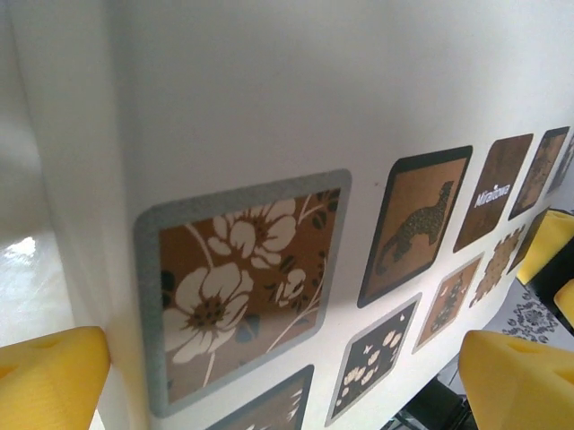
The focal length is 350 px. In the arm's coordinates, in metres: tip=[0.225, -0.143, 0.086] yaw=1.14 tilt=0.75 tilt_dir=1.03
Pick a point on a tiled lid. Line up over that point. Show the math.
Tiled lid: pixel (269, 179)
Going straight down, the gripper lands at: (284, 346)
Gap right in the image: about -0.002 m
Gap up in the image: about 0.047 m
Image right, in the arm's axes = (cos(yaw), sin(yaw)) = (cos(1.14), sin(1.14)) = (0.418, 0.909)
Image up, in the arm's axes = (-sin(yaw), cos(yaw)) = (-0.909, 0.418)
Move = gap right * image right + gap up * image up = -0.002 * (0.418, 0.909) + 0.047 * (-0.909, 0.418) = (-0.044, 0.018) m
Goal = tip + move = (0.225, -0.143) + (-0.044, 0.018) = (0.181, -0.125) m
Length of the move = sqrt((-0.044)^2 + 0.018^2) = 0.048 m
Lined up to begin with (within 0.02 m)? 0.048 >= 0.02, so no
